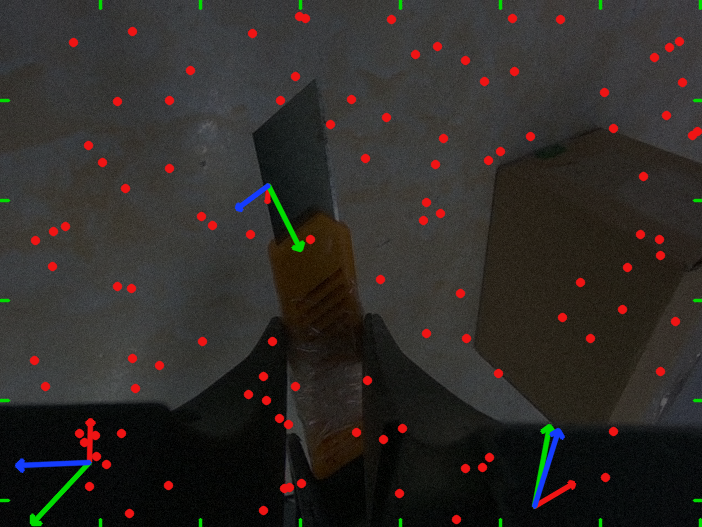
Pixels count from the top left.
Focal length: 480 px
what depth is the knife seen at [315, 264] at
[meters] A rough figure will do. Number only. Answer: 0.13
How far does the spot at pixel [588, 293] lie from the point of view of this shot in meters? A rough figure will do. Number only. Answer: 0.27
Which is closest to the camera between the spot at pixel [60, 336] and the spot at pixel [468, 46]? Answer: spot at pixel [60, 336]
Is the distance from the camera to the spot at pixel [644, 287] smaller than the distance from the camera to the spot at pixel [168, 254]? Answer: No.
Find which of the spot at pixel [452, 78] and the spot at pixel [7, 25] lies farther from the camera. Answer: spot at pixel [452, 78]
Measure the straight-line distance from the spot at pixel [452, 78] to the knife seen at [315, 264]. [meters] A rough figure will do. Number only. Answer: 0.16
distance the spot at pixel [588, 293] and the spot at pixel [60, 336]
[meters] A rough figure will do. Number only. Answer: 0.27
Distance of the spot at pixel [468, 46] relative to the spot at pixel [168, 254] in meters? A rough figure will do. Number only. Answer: 0.17
